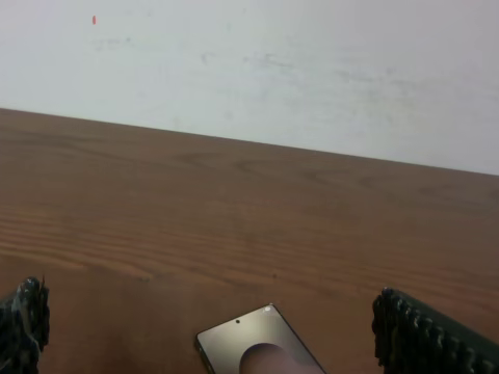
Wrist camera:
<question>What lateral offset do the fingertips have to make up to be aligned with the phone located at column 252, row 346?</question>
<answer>right by 2.6 cm</answer>
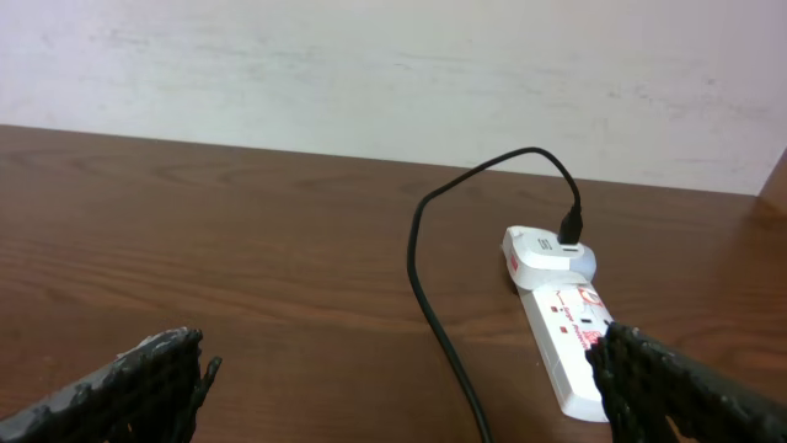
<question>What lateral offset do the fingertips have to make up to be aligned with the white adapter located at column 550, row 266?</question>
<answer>right by 13.1 cm</answer>
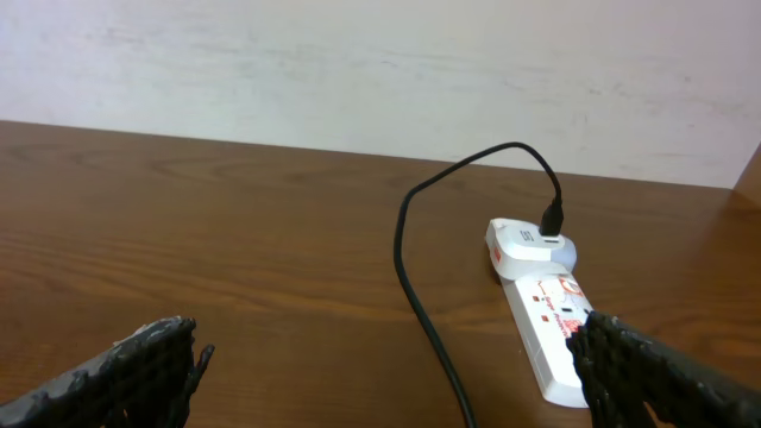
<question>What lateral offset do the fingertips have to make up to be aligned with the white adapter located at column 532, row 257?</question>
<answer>right by 13.1 cm</answer>
